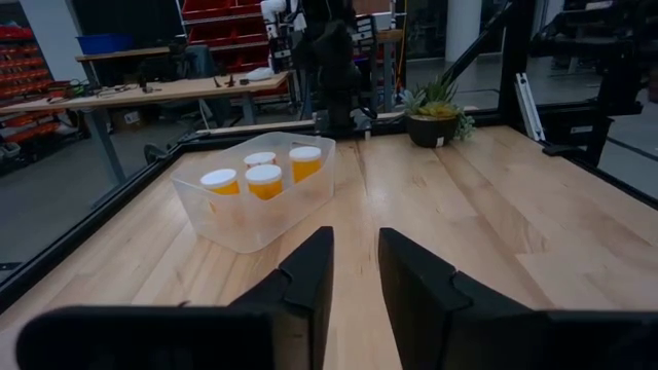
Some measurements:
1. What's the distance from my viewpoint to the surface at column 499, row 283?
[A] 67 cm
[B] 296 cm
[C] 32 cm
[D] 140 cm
C
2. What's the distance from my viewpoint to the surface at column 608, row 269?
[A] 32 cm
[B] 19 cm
A
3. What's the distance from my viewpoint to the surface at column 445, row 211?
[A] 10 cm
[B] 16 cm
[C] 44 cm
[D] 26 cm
C
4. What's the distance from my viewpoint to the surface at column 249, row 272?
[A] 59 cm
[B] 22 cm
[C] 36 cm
C
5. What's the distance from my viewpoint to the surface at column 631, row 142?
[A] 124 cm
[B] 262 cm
B
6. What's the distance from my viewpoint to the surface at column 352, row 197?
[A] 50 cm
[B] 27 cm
A
